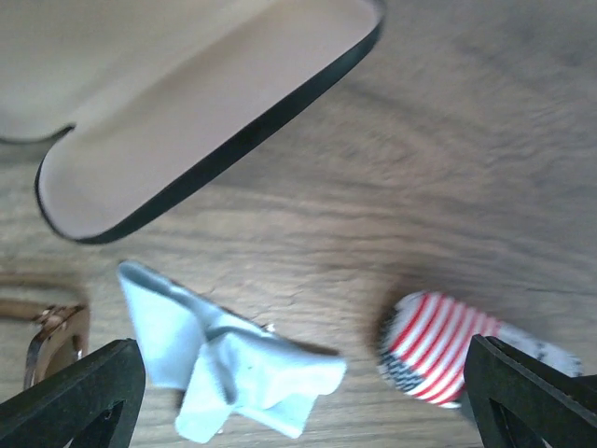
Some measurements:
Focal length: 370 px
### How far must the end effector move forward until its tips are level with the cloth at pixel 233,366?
I'd say 2.9 in.

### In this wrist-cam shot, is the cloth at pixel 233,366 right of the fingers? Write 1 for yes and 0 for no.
0

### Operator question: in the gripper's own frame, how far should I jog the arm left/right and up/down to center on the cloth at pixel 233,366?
It's 1.5 in left and 3.1 in down.

